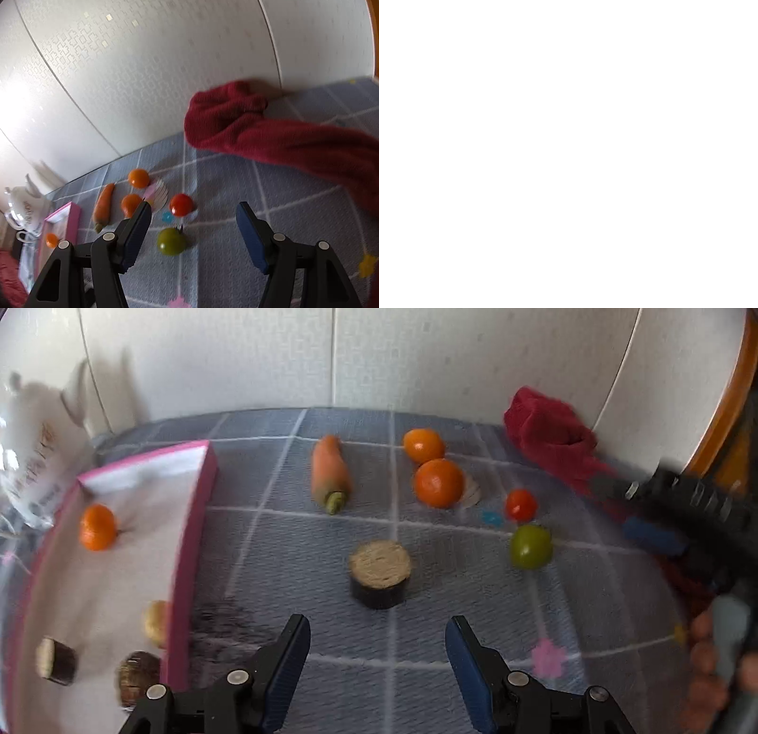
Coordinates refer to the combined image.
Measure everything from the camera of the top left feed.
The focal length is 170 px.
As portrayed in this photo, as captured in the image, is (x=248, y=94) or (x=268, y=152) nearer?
(x=268, y=152)

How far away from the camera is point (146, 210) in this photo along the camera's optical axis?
104mm

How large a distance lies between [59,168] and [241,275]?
56.3 centimetres

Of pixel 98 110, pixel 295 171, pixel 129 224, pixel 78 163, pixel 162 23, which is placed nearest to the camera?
pixel 129 224

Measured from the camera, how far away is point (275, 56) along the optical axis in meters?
0.23

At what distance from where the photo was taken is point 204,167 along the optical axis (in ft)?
0.79

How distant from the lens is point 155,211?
8.82 inches

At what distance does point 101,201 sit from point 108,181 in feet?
0.25

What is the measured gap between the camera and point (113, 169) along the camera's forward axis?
14.00 inches

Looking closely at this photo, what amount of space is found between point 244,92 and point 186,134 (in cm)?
10.9

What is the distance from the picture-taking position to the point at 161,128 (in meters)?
0.33

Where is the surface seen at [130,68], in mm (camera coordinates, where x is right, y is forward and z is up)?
(-102, 244, 147)

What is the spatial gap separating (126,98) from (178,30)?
15.5 cm

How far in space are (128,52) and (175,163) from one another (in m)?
0.21

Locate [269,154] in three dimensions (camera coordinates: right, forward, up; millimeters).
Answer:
(91, 174, 0)

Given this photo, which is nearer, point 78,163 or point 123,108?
point 123,108

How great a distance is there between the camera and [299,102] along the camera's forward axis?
240 mm

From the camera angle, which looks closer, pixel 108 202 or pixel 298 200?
pixel 298 200

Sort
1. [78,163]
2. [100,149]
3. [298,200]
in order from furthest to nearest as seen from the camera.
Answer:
1. [78,163]
2. [100,149]
3. [298,200]

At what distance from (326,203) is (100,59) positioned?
0.39 meters

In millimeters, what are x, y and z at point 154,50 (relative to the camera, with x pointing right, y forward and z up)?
(-57, 225, 168)

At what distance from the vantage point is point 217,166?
9.14 inches

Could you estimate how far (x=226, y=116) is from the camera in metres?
0.20
